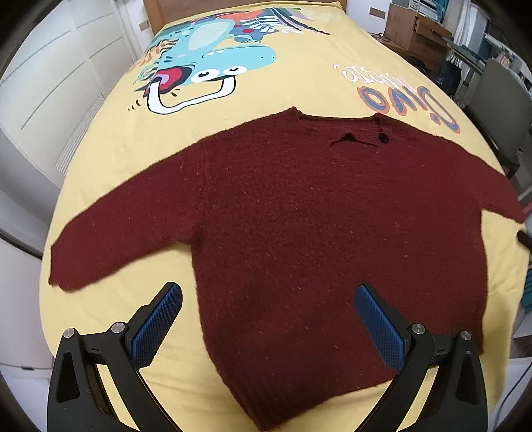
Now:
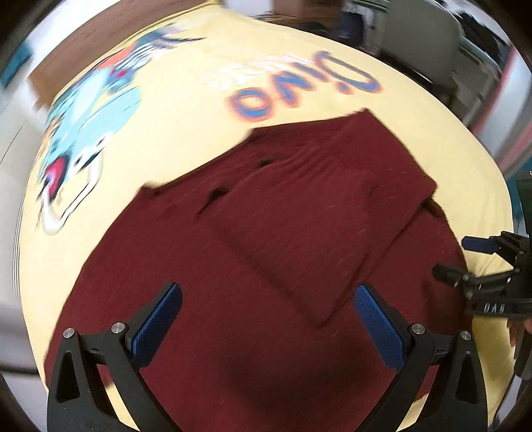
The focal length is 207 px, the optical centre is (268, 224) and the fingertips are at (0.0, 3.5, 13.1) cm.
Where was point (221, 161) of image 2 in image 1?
[353, 121]
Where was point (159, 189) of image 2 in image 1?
[302, 118]
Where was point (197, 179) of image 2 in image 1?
[333, 123]
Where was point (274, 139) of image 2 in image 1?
[390, 126]
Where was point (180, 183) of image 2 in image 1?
[319, 120]
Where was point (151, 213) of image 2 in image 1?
[294, 127]
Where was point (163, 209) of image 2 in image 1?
[304, 128]
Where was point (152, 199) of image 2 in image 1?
[296, 119]
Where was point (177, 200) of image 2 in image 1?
[317, 128]
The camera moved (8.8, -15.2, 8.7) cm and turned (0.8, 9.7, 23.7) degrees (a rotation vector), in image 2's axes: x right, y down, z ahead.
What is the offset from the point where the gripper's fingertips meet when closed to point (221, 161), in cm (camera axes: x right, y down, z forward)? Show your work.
Same point in image 1: (353, 121)
Lens distortion: too large to triangulate
Depth by eye ≈ 31.4 cm
Right of the camera ≈ -7.6 cm
Down from the camera ≈ -10.1 cm
From the fingertips = (right, down, depth) − fingertips = (-7.6, -10.1, 31.4) − (0.0, 3.5, 13.1) = (-7.6, -13.6, 18.3) cm
Between the fingers? no
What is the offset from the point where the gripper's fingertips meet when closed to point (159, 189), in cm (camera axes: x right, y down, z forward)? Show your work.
Same point in image 1: (302, 118)
Lens distortion: too large to triangulate
Depth by eye ≈ 30.4 cm
Right of the camera ≈ -18.1 cm
Down from the camera ≈ -5.8 cm
From the fingertips = (right, down, depth) − fingertips = (-18.1, -5.8, 30.4) − (0.0, 3.5, 13.1) = (-18.1, -9.3, 17.3) cm
Between the fingers? no
